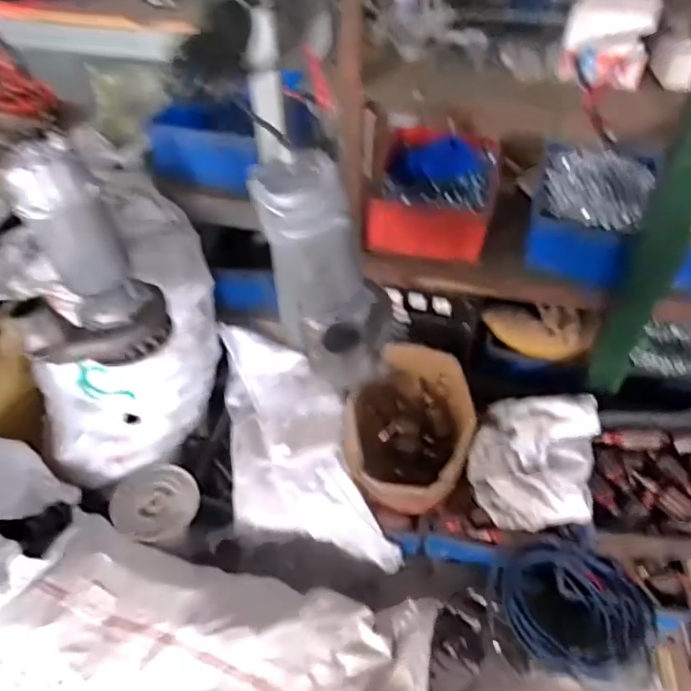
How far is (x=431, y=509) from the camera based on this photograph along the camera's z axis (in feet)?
4.76

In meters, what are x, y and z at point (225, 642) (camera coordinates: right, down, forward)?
(-0.242, 0.597, 1.177)

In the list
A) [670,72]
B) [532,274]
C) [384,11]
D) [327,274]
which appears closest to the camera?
[327,274]

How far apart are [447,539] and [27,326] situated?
1.05 m

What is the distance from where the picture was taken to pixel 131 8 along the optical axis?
4.325 feet

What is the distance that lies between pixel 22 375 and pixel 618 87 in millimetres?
1547

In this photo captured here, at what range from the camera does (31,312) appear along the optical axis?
1025 millimetres

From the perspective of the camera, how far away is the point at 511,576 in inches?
52.95

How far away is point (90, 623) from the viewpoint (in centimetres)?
114.1

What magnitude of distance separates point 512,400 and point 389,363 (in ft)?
1.12

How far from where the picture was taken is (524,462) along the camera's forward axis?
135.3 cm

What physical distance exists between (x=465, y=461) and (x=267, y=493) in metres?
0.51

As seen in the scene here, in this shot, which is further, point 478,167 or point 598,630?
point 478,167

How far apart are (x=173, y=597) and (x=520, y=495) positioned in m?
0.79

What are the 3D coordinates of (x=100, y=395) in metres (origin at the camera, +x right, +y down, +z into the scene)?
(-0.578, 0.118, 1.379)

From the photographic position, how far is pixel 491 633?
1365 mm

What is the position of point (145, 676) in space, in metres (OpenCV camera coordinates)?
(-0.385, 0.638, 1.127)

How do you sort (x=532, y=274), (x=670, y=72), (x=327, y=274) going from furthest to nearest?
(x=532, y=274), (x=670, y=72), (x=327, y=274)

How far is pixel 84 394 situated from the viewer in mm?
1368

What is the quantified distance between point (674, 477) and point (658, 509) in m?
0.09

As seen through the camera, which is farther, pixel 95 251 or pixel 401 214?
pixel 401 214

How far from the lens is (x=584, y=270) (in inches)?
55.62

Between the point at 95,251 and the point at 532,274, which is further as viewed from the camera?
the point at 532,274
